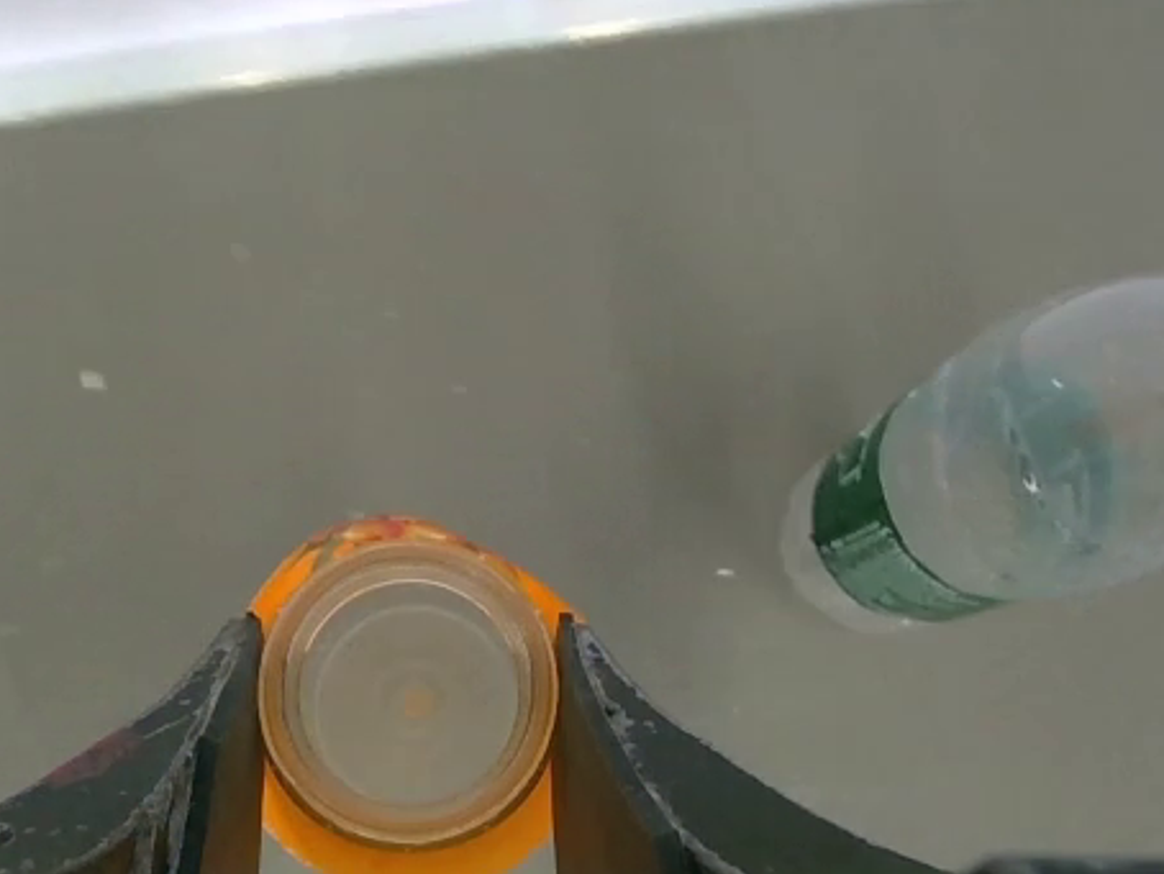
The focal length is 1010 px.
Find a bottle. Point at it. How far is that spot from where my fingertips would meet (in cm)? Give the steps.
Where the fingertips would meet: at (420, 645), depth ≈ 14.9 cm
Bottle: at (1080, 449), depth ≈ 19.7 cm
Ahead = object depth - fingertip depth = 19.7 - 14.9 = 4.8 cm
Right of the fingertips ≈ 12.9 cm
Down from the fingertips ≈ -3.2 cm
Total distance = √(ahead² + right² + down²) = √(4.8² + 12.9² + (-3.2)²) = 14.1 cm
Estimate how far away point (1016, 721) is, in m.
0.35
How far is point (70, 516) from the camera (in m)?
0.38
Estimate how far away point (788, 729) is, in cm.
35.6
